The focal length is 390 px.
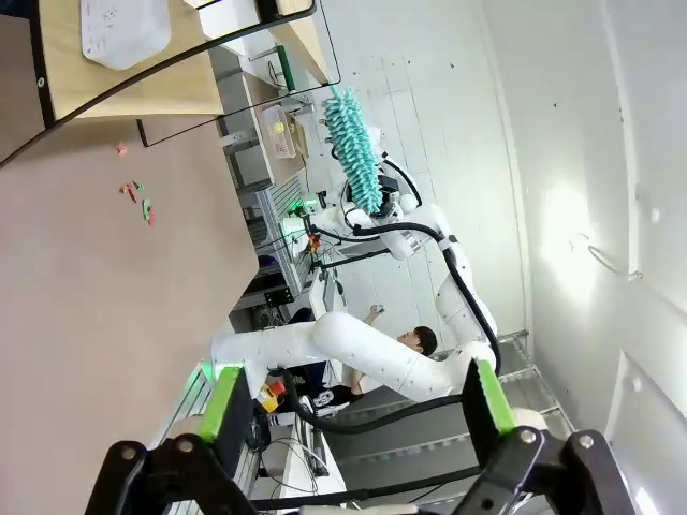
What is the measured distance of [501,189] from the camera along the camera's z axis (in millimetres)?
3391

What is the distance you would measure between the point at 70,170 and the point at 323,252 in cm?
232.5

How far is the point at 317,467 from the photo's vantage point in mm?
1198

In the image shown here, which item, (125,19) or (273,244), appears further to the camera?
(273,244)

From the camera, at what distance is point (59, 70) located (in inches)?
8.05

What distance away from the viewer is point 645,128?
55.82 inches

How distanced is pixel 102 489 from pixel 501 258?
3891 millimetres

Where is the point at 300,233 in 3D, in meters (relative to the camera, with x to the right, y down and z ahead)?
(-0.274, -0.222, 2.081)

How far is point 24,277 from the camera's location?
0.304 metres

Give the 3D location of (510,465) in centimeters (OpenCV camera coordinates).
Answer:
(3.9, 4.7, 8.1)

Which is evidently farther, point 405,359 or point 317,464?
point 317,464

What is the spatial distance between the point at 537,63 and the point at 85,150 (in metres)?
2.850

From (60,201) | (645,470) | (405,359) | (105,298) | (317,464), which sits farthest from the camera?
(645,470)

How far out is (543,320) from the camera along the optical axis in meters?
3.438

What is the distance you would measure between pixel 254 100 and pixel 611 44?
1862 millimetres

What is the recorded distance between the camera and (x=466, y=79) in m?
3.081

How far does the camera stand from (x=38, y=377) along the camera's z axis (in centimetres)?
29.5

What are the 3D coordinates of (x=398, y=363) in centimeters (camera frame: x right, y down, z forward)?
(11.7, 21.5, 91.1)

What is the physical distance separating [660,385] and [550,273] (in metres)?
1.576

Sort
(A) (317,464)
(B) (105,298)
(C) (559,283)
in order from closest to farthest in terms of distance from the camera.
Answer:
(B) (105,298)
(A) (317,464)
(C) (559,283)

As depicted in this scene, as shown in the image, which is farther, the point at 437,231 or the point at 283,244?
the point at 283,244

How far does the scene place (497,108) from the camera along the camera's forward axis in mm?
3136

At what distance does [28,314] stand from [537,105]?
311.2cm
